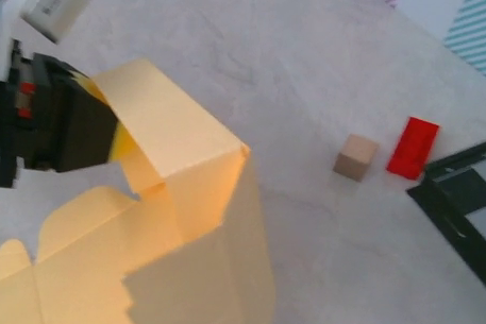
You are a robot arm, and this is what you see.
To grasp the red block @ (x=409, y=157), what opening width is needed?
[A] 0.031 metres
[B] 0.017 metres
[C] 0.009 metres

A

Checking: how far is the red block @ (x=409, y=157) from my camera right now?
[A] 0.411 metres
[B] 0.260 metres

A

